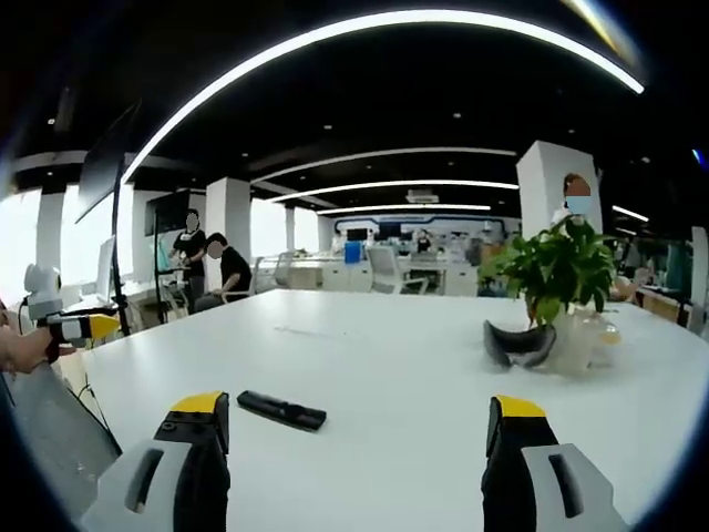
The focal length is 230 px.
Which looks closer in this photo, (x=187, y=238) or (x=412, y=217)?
(x=187, y=238)

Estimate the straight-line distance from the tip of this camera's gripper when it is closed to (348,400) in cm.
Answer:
25.9

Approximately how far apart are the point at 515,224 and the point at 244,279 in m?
4.852

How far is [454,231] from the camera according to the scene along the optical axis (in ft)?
14.109

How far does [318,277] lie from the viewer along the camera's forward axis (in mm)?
3166

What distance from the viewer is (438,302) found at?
96.4cm

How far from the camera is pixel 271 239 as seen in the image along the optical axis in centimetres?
455.4

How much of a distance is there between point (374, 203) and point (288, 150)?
2265mm

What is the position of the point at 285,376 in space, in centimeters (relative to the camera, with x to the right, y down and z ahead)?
(-13.7, 18.1, 41.7)

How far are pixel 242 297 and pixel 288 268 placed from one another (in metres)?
0.934

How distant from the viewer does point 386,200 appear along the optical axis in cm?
459.1

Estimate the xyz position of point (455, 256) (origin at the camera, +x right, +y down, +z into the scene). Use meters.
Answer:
(1.407, -0.375, 3.060)

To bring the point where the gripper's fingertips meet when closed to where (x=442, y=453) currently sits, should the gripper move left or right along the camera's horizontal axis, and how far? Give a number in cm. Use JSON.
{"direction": "right", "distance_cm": 9.6}

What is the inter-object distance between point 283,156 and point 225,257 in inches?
74.62

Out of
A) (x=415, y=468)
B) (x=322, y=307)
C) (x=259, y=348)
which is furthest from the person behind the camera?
(x=322, y=307)

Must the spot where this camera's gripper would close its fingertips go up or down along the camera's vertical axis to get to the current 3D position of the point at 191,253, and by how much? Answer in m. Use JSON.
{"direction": "up", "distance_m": 0.389}

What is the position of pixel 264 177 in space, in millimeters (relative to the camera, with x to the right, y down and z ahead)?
(-1626, -1882, 3652)

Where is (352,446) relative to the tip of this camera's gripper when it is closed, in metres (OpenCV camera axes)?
(-0.015, 0.151, 0.118)

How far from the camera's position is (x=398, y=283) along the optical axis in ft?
6.963

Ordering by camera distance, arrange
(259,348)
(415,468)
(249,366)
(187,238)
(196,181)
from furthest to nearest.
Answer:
(196,181) > (187,238) > (259,348) > (249,366) > (415,468)

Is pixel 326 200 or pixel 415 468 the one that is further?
pixel 326 200

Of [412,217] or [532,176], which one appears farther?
[412,217]

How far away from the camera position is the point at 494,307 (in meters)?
0.835

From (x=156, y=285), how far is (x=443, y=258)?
327.7 centimetres

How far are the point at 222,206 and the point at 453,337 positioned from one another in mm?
3994

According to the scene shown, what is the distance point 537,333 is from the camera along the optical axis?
14.71 inches

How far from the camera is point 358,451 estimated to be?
0.773ft
